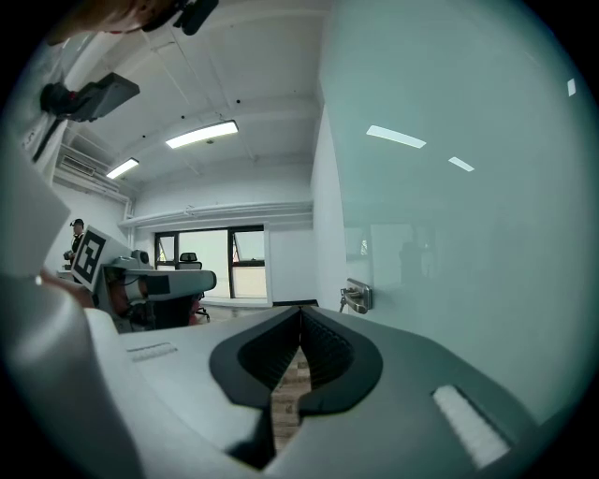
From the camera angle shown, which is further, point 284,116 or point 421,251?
point 284,116

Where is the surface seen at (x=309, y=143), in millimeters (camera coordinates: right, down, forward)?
(180, -1794, 2477)

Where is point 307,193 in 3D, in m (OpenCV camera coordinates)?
(0.146, -0.840, 2.733)

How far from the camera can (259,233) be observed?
2.925m

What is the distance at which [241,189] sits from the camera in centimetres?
267.3

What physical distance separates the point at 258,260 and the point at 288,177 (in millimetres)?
1835

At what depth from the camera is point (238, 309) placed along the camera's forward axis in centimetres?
243.4

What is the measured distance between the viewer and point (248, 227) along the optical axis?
2.926 metres

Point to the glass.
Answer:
[467, 215]

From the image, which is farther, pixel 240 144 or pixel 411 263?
pixel 240 144

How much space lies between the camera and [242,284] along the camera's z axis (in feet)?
9.301

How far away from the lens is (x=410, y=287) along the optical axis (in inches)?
8.96

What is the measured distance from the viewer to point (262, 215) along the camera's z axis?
8.962ft

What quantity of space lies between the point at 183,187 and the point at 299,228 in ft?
9.201

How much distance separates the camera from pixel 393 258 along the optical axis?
0.284 metres

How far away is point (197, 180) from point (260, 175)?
1471 millimetres

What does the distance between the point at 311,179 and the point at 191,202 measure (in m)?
2.581

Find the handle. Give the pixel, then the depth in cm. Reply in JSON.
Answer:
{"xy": [356, 298], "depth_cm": 41.9}

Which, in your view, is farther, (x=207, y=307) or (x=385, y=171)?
(x=207, y=307)
